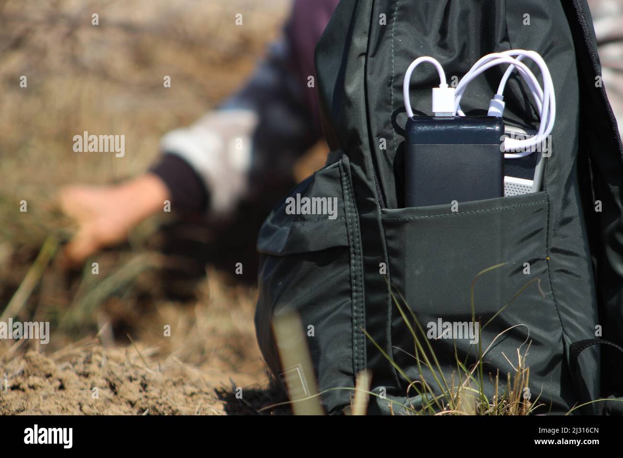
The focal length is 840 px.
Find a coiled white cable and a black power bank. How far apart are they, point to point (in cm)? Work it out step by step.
Coiled white cable: at (498, 99), depth ≈ 62.3 cm
Black power bank: at (453, 159), depth ≈ 60.8 cm
Gap across the image ≈ 5.8 cm
Depth gap = 62.3 − 60.8 = 1.5 cm
Straight-line distance = √(gap across the image² + depth gap²) = √(5.8² + 1.5²) = 6.0 cm
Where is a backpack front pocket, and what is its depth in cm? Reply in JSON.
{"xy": [313, 278], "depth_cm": 64.1}
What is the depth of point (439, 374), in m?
0.622
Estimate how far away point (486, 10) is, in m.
0.644
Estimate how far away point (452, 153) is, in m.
0.606
